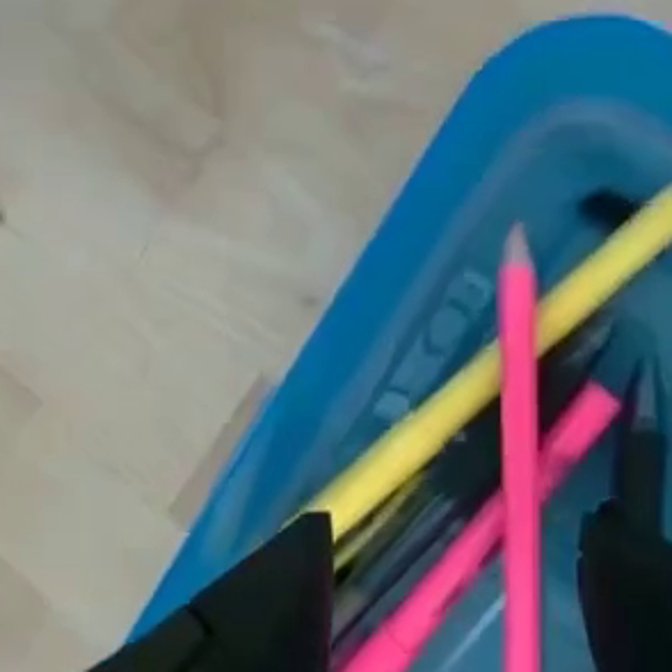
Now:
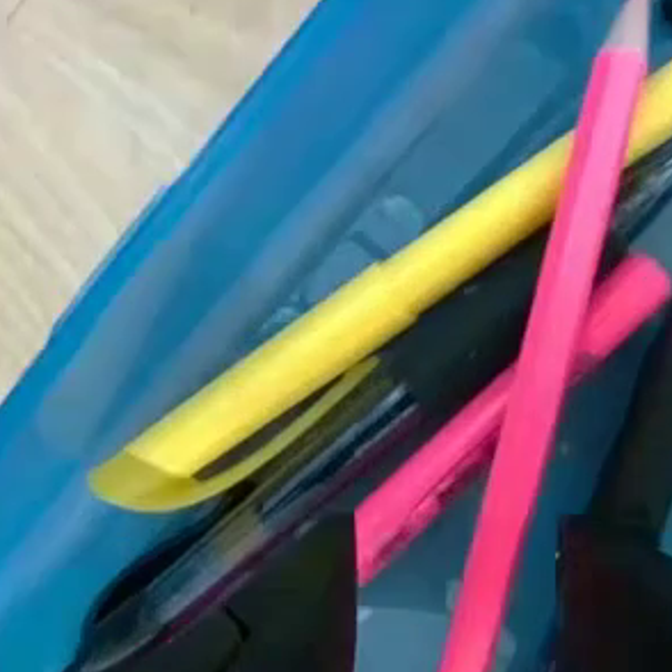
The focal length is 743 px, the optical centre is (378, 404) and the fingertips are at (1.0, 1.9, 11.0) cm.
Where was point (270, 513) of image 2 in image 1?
[365, 585]
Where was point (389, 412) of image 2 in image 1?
[435, 509]
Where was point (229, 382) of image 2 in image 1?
[331, 492]
